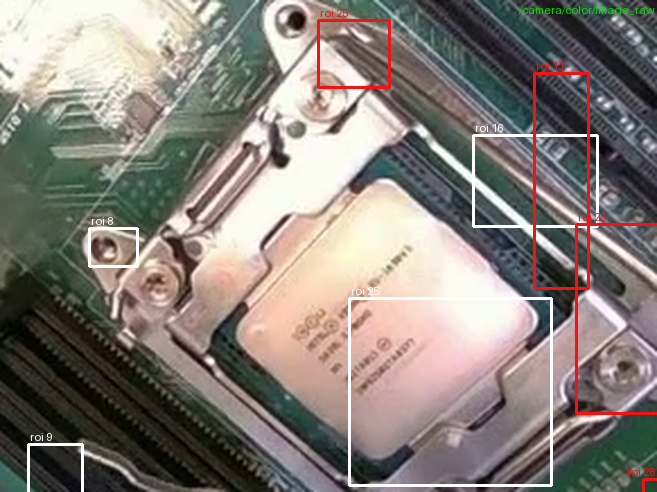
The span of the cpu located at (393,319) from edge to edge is 3.8 cm.
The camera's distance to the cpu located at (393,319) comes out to 15.3 cm.
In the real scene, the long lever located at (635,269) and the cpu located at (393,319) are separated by 4.0 cm, point to point.
